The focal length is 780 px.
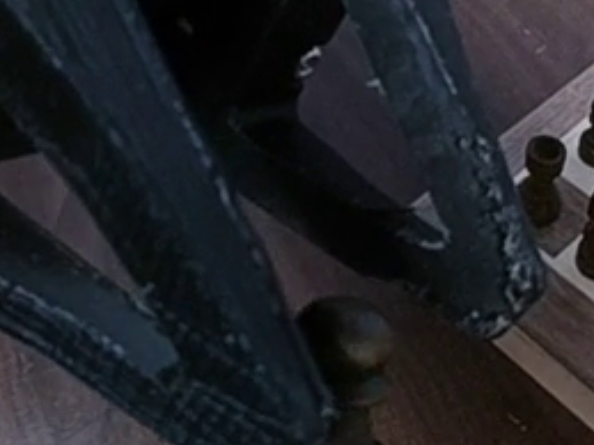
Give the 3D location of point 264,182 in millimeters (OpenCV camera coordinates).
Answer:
(-5, -7, 133)

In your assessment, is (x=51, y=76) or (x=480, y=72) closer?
(x=51, y=76)

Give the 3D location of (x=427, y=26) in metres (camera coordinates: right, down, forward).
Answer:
(0.018, -0.027, 0.103)

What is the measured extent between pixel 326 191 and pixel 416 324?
15.8 centimetres

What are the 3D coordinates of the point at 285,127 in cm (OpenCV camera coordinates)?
(-0.2, -1.7, 14.1)

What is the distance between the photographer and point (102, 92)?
67 millimetres

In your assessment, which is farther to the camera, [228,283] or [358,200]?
[358,200]

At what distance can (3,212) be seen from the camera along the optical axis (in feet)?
0.328

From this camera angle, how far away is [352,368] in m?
0.079

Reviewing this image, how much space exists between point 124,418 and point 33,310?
18.7 cm

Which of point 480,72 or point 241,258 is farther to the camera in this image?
point 480,72

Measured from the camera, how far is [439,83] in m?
0.101

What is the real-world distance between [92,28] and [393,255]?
2.40 inches

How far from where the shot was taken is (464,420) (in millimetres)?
246

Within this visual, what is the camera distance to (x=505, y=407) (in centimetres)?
24.7

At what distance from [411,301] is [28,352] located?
14.5cm

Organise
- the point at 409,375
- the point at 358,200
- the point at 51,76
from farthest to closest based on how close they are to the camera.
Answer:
1. the point at 409,375
2. the point at 358,200
3. the point at 51,76

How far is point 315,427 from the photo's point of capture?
7.0 cm

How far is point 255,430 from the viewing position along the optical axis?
2.83 inches

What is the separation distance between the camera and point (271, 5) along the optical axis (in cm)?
12.2

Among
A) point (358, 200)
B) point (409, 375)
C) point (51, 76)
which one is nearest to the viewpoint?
point (51, 76)
